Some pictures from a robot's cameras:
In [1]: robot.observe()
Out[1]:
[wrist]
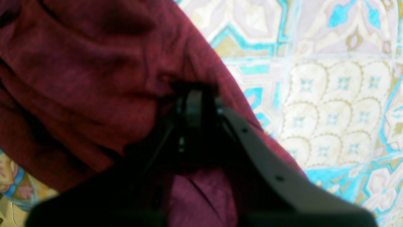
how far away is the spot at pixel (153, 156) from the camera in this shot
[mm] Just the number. 67
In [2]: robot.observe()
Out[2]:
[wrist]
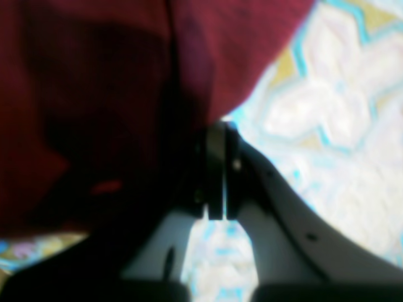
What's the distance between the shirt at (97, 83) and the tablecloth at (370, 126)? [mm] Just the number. 150
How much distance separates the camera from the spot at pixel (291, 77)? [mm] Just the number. 110
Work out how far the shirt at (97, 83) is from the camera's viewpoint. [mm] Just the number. 100
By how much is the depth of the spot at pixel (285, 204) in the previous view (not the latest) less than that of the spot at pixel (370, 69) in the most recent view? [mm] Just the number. 67
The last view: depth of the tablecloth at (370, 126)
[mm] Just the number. 132
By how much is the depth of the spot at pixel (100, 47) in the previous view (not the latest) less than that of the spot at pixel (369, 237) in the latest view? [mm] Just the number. 90
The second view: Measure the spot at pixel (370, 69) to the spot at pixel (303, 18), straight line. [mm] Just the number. 49
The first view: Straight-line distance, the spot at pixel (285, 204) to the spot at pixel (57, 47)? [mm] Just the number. 129
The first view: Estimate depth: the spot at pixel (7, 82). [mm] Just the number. 100
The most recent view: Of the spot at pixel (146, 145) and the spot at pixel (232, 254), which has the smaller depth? spot at pixel (146, 145)
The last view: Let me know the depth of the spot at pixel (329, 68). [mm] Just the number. 110
